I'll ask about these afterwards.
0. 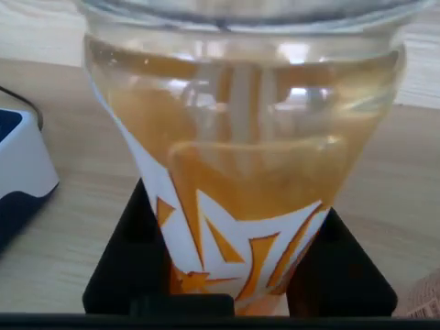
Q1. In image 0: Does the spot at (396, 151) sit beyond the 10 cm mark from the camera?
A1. yep

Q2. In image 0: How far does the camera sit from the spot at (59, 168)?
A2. 25.2 cm

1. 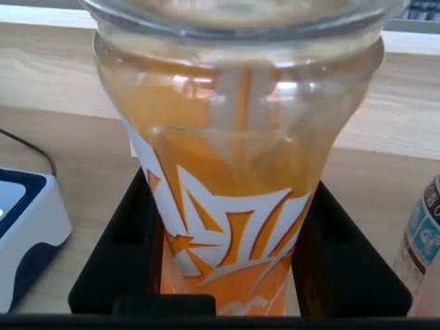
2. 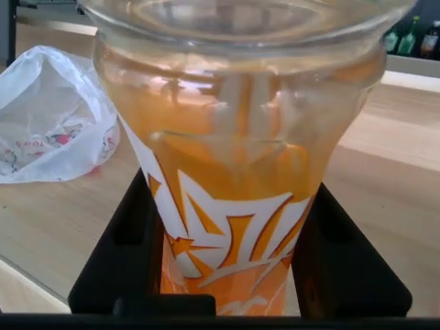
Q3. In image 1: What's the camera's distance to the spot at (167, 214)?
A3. 8.1 cm

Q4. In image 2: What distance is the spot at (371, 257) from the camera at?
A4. 7.7 cm

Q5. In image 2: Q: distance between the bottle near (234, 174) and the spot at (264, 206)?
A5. 1.2 cm

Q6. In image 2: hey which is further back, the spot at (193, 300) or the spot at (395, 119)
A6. the spot at (395, 119)

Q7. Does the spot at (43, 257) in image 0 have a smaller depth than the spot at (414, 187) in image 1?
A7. yep

